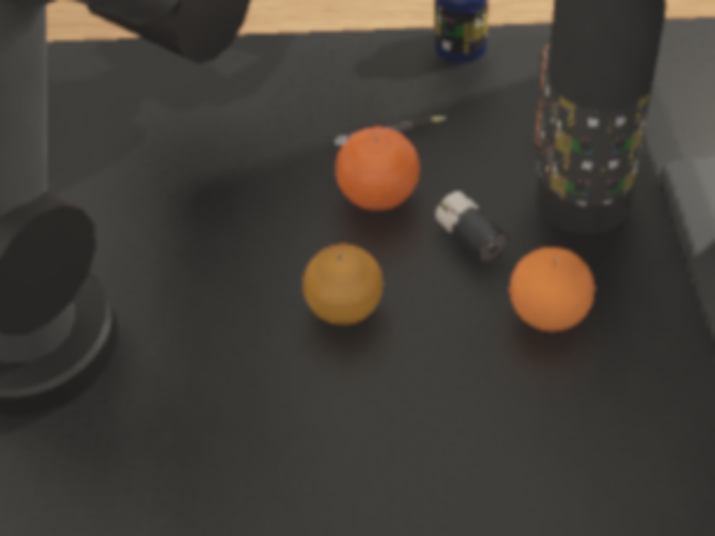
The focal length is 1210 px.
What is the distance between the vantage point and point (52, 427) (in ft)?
3.24

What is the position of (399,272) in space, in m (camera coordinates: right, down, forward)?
(0.037, 0.004, 1.068)

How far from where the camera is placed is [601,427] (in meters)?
0.96

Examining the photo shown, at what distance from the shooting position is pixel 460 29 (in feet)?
3.93

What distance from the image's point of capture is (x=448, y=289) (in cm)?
105.4

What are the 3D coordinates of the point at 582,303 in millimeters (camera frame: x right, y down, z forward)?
(183, 29, 982)

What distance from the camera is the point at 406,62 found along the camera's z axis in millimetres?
1238

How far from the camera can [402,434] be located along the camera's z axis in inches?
38.07

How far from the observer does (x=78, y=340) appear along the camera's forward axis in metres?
1.00

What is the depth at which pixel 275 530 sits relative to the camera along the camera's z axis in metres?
0.92

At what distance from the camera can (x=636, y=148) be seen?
101.8 centimetres
